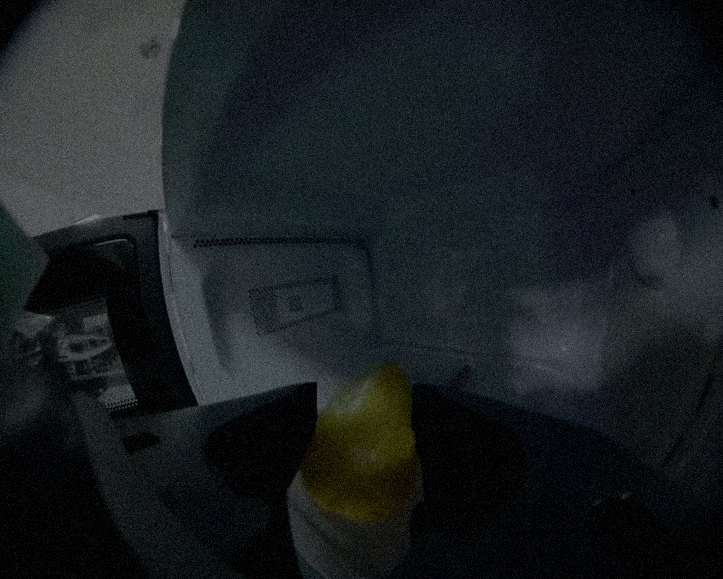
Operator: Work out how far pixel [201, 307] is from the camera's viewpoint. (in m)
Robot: 0.13
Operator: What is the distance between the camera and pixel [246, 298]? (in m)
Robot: 0.17
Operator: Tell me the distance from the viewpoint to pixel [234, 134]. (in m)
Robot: 0.08
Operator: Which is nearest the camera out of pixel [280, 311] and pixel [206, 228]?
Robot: pixel [206, 228]
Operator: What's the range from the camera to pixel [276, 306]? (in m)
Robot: 0.20
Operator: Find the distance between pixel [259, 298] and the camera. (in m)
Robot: 0.18
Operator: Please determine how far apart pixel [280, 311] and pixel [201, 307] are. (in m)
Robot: 0.08
